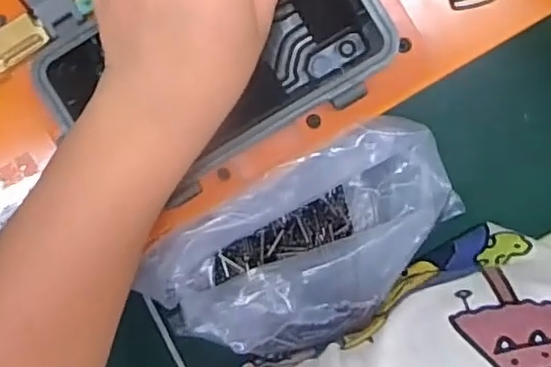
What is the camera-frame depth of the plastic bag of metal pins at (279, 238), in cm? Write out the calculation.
Edges: (174, 332), (444, 168)
Physical span parallel to the image plane ≈ 18.5 cm
Span in the image = √((444 - 174)² + (332 - 168)²) = 316 px
Focal length ≈ 640 px
Depth = focal length × physical span / span in the image = 640 × 18.5 / 316 = 37.5 cm
